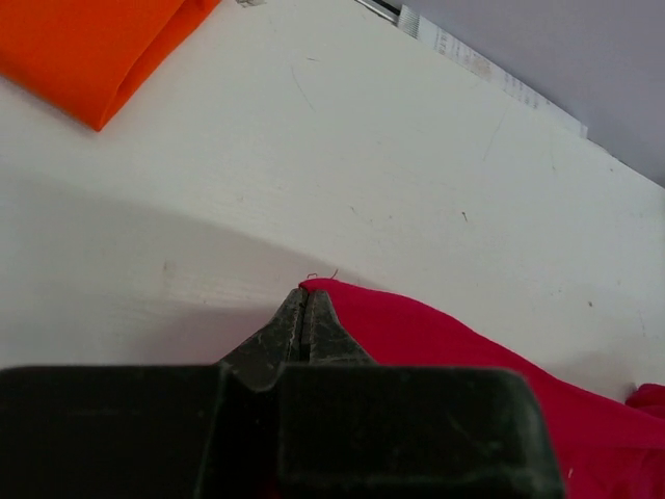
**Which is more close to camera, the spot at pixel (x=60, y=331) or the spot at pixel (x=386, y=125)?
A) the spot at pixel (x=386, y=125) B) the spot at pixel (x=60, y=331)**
B

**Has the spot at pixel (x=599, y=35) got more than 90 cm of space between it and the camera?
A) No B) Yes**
A

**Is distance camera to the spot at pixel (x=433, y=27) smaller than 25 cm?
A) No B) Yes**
A

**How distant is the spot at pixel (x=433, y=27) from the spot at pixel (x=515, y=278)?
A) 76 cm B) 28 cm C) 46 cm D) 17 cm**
B

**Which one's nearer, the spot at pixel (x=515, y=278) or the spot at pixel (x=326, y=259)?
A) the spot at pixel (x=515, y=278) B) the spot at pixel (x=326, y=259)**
B

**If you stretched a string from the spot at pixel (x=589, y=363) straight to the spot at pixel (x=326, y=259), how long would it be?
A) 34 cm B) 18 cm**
A

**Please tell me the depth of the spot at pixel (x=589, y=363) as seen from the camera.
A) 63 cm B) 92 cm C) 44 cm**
C

